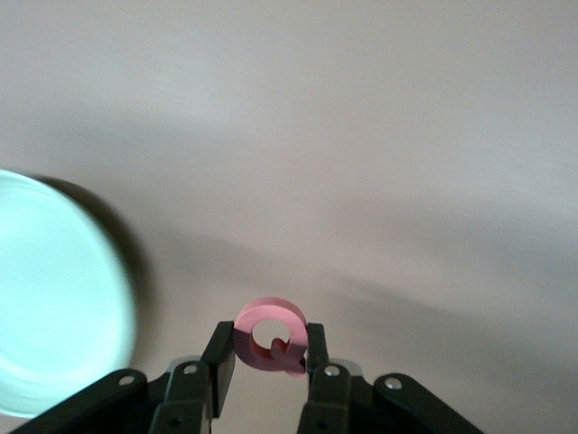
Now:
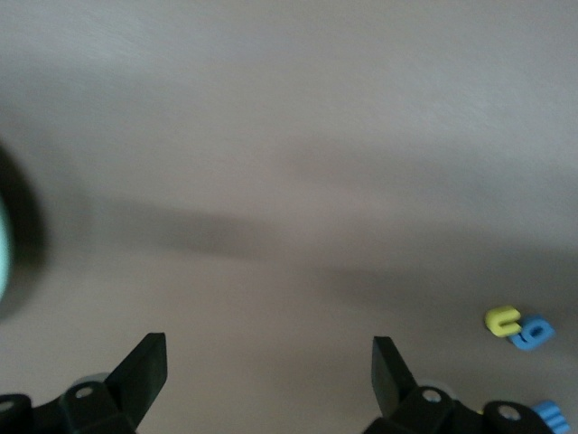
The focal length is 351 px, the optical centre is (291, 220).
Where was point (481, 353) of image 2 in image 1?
out of view
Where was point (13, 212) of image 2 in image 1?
[137, 299]
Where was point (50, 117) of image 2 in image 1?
[186, 218]
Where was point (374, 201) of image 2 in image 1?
[499, 326]
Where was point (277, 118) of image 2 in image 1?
[402, 235]
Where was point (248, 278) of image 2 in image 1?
hidden
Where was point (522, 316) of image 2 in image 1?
out of view
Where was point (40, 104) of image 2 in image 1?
[179, 206]
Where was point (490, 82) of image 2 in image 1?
out of view
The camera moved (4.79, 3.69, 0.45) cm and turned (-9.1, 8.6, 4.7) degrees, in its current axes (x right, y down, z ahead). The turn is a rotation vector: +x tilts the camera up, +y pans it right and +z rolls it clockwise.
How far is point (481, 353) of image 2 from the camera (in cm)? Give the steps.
Match in image 1: out of view, so can't triangulate
Depth by eye ≈ 31.3 cm
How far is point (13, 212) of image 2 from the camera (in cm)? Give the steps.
Match in image 1: (137, 299)
Lens distortion: small
Corrected for the turn = (137, 299) rotated by (9.1, -8.6, -4.7) degrees = (80, 261)
Parallax in x = 80 - 13 = 67 px
Pixels from centre = 80 - 291 = -211 px
Depth = (focal length * move right - pixels from centre * move ahead) / parallax = (351 * 4.79 - (-211) * 0.45) / 67 = (1681.29 - (-94.95)) / 67 = 1776.24 / 67 = 26.5 cm
